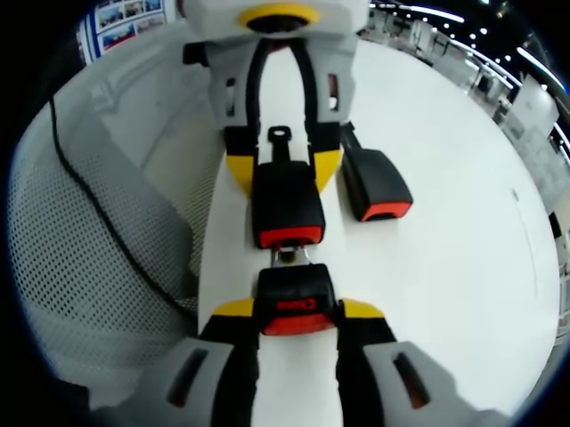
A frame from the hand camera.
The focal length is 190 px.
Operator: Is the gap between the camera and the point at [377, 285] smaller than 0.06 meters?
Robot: No
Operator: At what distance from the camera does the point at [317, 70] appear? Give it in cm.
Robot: 8.8 centimeters
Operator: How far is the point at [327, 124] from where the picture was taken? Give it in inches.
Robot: 4.6 inches
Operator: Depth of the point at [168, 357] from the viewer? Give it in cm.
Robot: 4.4 centimeters
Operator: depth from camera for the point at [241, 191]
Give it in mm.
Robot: 173 millimeters
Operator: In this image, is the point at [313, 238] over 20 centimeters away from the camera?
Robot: No
